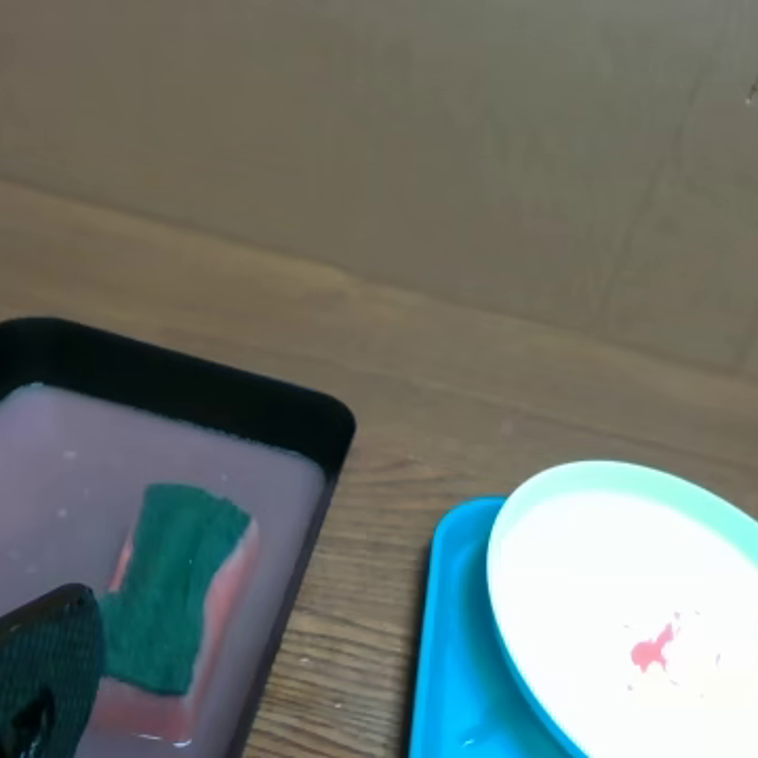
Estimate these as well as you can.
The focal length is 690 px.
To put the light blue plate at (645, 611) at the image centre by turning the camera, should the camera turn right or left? Right
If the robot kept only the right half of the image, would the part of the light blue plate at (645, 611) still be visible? Yes
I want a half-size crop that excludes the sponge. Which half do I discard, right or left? Left
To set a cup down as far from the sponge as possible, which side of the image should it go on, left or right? Right
